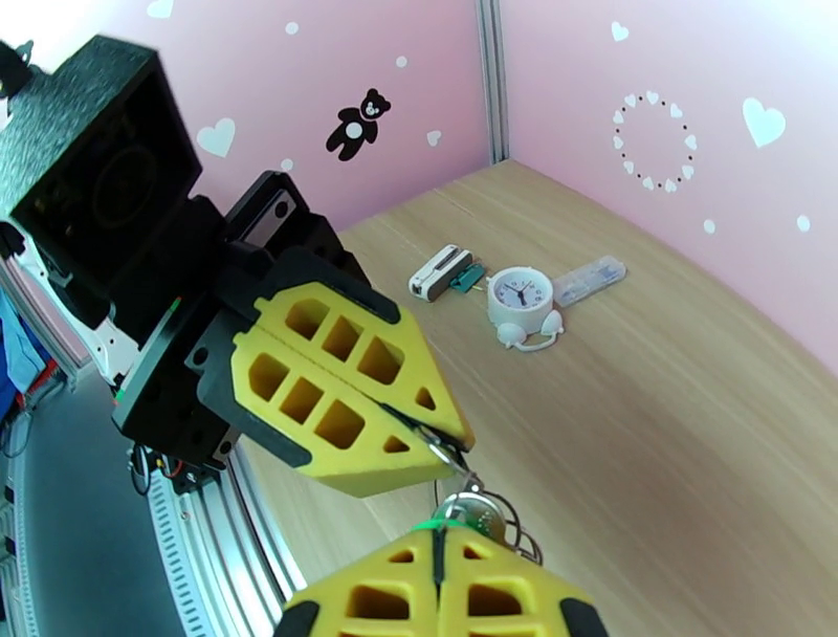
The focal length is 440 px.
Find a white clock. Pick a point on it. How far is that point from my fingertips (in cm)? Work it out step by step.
Where the fingertips would meet: at (445, 548), depth ≈ 9.0 cm
White clock: at (522, 310), depth ≈ 53.1 cm
Forward = object depth - fingertip depth = 53.1 - 9.0 = 44.1 cm
Right of the fingertips ≈ 10.3 cm
Down from the fingertips ≈ -7.2 cm
Total distance = √(forward² + right² + down²) = √(44.1² + 10.3² + (-7.2)²) = 45.9 cm
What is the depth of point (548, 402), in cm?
48.4
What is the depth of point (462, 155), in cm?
91.9
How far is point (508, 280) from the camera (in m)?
0.576
